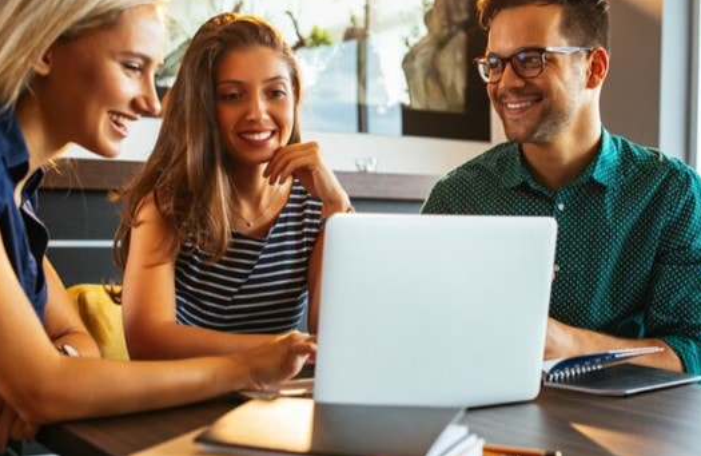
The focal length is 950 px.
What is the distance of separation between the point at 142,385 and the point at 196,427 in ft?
0.32

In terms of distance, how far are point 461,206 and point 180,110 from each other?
2.22 ft

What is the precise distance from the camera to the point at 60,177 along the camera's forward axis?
311cm

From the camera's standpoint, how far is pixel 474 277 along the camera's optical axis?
1115 millimetres

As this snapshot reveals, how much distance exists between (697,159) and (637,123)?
34 cm

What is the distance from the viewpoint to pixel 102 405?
108 centimetres

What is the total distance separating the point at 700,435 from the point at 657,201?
96 centimetres

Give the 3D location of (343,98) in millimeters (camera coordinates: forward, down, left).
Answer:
(4799, -653, 33)

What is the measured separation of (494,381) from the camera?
3.82ft

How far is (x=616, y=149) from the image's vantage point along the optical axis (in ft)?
6.69

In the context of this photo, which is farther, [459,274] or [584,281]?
[584,281]

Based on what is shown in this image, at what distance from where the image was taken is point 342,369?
1.07 metres

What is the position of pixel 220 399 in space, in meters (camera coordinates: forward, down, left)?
(1.20, 0.22, 0.16)

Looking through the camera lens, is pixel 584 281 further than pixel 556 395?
Yes

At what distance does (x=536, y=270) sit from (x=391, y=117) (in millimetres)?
3824

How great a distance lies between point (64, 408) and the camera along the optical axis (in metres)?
1.07

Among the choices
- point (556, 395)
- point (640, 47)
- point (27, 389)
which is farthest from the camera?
point (640, 47)

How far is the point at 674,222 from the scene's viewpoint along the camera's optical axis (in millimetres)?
1887

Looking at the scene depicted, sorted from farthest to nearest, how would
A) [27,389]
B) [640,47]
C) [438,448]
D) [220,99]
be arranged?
[640,47] > [220,99] > [27,389] > [438,448]

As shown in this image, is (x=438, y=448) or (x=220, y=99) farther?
(x=220, y=99)

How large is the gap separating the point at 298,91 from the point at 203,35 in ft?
0.77

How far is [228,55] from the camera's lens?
183 cm

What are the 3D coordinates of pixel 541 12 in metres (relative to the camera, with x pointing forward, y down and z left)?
(2.04, -0.46, -0.41)
